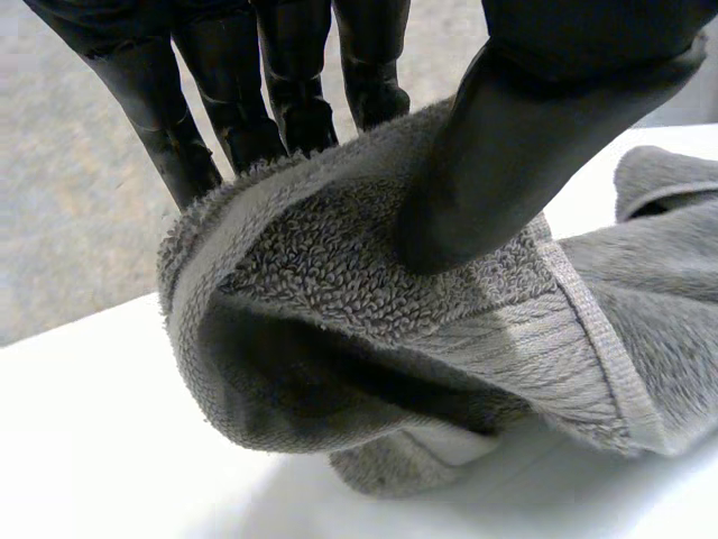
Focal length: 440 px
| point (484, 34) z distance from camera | 30 inches |
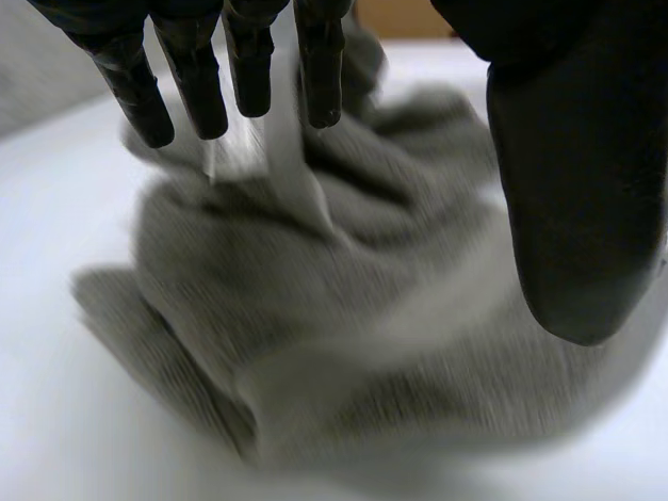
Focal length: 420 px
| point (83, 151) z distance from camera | 20 inches |
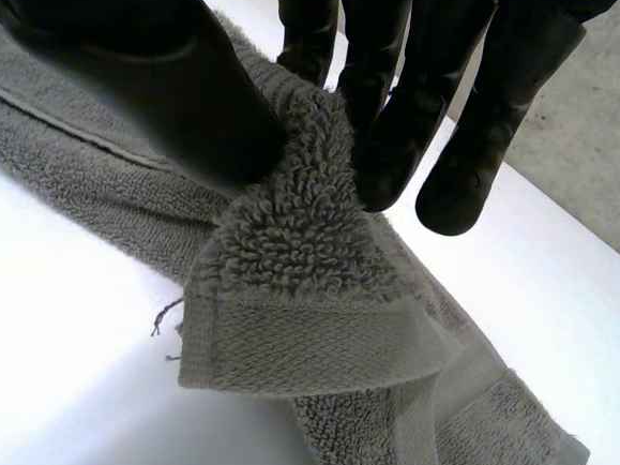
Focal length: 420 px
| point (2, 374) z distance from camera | 7 inches |
